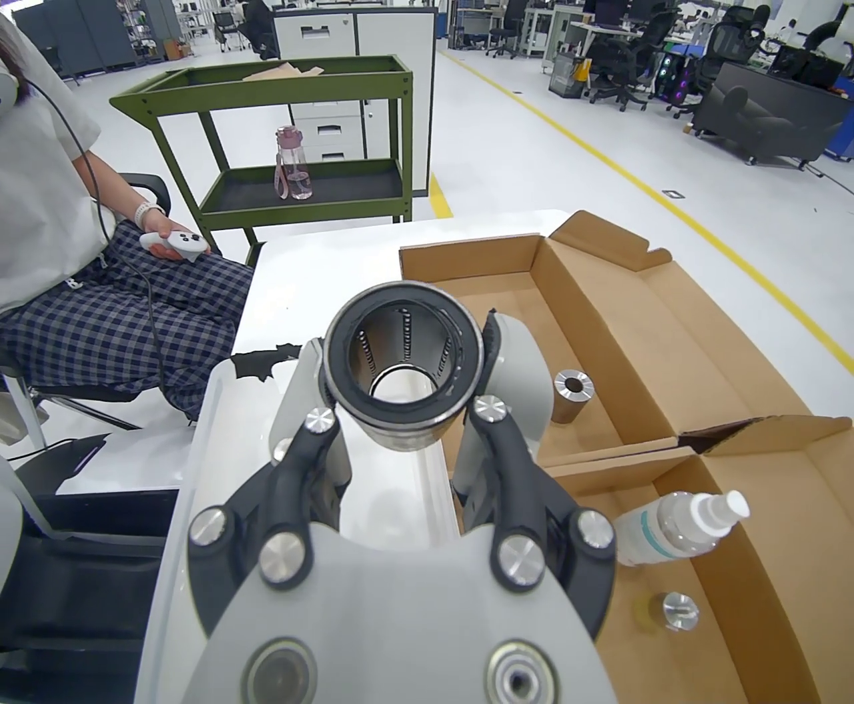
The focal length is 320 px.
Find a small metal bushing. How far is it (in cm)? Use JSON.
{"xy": [573, 397], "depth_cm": 30.6}
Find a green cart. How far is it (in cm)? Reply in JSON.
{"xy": [303, 213], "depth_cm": 97.1}
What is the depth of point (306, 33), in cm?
143.5
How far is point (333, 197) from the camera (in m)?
1.081
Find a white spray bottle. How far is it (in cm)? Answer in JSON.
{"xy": [674, 530], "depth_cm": 18.8}
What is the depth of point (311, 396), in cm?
10.0
